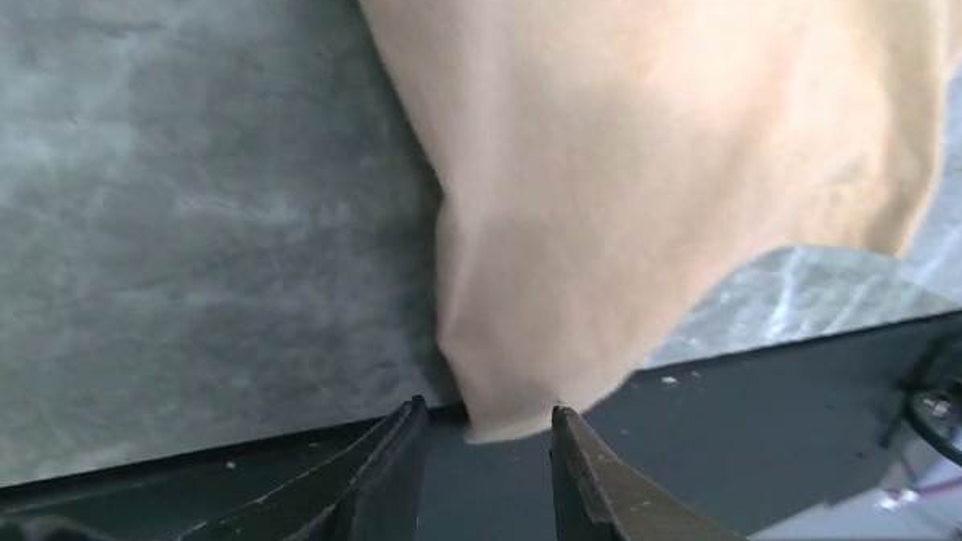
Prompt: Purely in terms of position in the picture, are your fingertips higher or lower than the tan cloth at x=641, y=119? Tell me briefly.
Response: The fingertips are lower in the picture.

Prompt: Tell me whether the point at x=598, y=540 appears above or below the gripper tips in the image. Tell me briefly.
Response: The point at x=598, y=540 appears below the gripper tips in the image.

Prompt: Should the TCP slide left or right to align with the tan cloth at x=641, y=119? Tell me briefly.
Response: Looks like right.

